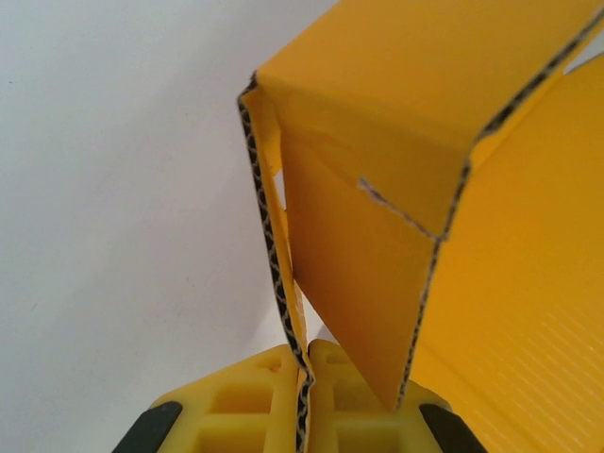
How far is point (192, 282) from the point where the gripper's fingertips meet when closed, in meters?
0.099

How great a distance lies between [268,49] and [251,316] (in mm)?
134

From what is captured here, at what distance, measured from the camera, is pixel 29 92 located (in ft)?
0.650

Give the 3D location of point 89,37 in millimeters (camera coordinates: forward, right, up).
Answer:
(199, -114, 103)

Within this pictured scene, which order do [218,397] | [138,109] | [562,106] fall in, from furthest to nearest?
[138,109]
[562,106]
[218,397]

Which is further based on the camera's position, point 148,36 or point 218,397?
point 148,36

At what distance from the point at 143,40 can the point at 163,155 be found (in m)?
0.066

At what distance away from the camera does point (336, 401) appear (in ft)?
0.226

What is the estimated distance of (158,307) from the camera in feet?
0.580

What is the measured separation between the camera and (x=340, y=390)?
0.070 metres

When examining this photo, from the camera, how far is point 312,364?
0.256 feet

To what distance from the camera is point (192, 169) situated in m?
0.184

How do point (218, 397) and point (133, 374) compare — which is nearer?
point (218, 397)

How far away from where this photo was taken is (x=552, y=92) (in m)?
0.170

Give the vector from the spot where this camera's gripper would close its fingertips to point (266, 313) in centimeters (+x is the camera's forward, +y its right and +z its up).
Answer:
(7.9, -1.7, -0.6)

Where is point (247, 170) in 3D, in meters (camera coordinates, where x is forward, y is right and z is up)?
(0.181, -0.025, 0.027)

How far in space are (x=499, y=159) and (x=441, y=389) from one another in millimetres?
106

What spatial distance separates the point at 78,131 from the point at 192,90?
6.4 centimetres

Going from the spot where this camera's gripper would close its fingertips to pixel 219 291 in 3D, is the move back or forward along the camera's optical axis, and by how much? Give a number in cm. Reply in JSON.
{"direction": "forward", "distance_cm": 8.2}

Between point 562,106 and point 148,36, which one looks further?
point 148,36

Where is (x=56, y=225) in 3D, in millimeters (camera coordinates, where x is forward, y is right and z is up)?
(187, -124, 1)

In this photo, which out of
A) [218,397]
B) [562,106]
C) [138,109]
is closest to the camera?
[218,397]

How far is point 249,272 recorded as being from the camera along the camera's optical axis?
0.573 ft

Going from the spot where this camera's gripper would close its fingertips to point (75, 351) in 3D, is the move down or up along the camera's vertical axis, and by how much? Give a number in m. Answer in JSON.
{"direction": "down", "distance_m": 0.026}

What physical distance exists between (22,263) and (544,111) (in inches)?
10.43

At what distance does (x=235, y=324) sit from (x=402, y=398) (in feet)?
0.396

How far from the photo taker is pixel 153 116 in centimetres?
19.0
